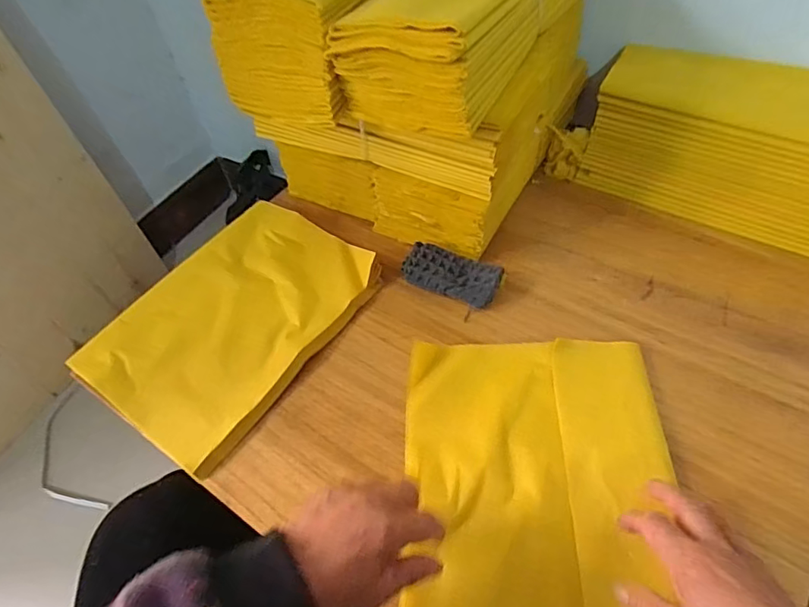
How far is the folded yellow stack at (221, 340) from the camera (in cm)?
57.6
